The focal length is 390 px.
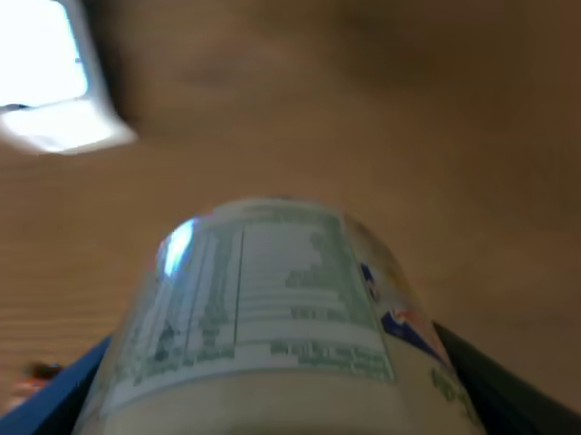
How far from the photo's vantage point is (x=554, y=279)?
0.324 m

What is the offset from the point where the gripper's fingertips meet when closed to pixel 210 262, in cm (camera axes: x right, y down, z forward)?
(-0.9, -2.6, -2.3)

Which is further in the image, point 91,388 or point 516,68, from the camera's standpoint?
point 516,68

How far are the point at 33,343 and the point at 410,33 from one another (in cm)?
46.0

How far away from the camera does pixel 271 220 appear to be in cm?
7.9

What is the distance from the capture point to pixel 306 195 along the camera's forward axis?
34.8 cm

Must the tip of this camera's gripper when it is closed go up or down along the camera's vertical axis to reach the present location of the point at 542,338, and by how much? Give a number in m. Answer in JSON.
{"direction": "down", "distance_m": 0.063}

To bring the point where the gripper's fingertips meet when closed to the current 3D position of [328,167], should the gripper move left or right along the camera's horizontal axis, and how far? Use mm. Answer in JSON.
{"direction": "right", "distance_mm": 39}

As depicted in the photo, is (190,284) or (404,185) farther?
(404,185)

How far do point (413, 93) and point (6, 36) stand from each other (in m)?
0.332

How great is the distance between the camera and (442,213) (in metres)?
0.335

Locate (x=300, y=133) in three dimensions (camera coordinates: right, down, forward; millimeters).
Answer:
(9, -75, 350)

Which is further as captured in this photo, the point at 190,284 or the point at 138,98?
the point at 138,98

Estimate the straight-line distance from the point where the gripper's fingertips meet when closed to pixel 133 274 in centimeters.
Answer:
30.6

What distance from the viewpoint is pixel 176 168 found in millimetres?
362

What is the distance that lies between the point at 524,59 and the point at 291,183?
8.53 inches

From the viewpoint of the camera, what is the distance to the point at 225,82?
1.178ft

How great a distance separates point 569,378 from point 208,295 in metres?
0.363

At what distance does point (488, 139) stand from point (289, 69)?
7.04 inches

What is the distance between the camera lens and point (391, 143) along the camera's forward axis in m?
0.341

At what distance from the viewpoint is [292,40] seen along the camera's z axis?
35.3 cm

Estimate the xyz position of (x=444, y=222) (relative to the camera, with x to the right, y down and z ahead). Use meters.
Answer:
(0.128, 0.004, 0.335)

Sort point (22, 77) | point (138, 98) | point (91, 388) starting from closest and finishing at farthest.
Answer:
point (91, 388) < point (22, 77) < point (138, 98)

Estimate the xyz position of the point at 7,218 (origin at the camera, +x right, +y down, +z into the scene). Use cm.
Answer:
(-28.8, 0.1, 38.2)

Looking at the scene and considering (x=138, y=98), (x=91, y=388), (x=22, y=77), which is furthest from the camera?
(x=138, y=98)

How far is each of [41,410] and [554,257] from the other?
14.35 inches

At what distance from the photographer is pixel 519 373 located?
0.325 m
